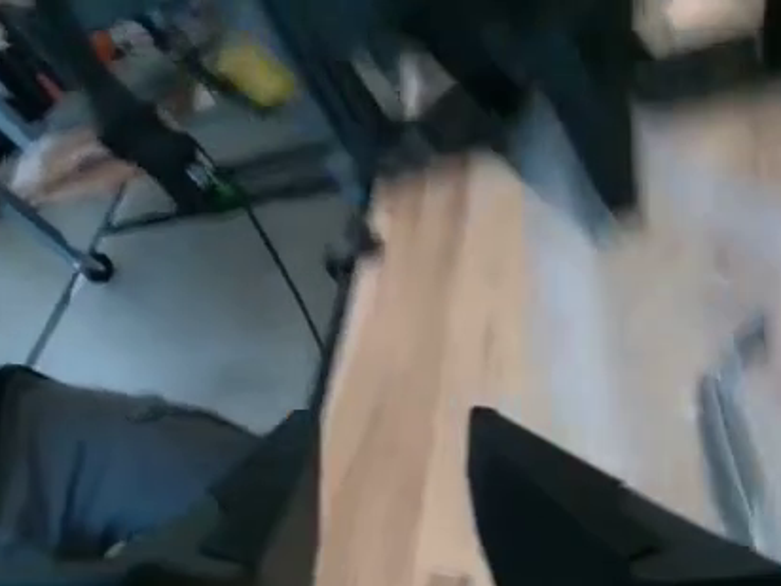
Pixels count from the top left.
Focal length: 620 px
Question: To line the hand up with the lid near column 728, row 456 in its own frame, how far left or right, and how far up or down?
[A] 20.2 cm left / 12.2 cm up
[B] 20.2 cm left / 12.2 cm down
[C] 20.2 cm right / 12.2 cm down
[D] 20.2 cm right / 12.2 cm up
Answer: C

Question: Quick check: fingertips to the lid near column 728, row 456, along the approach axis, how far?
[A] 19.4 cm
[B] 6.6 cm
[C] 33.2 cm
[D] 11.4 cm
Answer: A

